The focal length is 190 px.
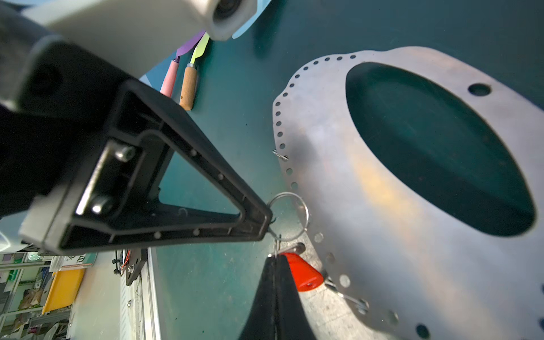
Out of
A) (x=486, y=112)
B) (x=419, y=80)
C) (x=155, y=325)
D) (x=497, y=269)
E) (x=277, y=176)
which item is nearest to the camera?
(x=497, y=269)

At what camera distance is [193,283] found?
0.227 m

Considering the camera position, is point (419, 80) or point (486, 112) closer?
point (486, 112)

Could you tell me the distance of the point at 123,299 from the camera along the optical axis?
0.349 metres

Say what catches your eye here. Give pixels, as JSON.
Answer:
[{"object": "keyring plate", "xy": [383, 191]}]

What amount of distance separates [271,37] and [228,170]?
8.30 inches

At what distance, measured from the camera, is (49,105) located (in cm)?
6.4

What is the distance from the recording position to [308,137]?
0.142 m

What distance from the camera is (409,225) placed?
0.092 m

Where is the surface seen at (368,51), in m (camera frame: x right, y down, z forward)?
(0.073, -0.074, 0.147)

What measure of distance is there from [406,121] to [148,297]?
39.7 centimetres

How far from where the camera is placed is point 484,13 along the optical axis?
10.7 centimetres

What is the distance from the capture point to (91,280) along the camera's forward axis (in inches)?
21.23

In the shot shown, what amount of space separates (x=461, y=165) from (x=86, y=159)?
0.574ft

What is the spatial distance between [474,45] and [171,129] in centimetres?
16.9

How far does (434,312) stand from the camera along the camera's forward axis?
0.263 feet

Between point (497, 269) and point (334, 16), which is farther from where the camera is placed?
point (334, 16)

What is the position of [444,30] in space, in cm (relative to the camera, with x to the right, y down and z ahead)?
(10.6, -7.2, 11.8)
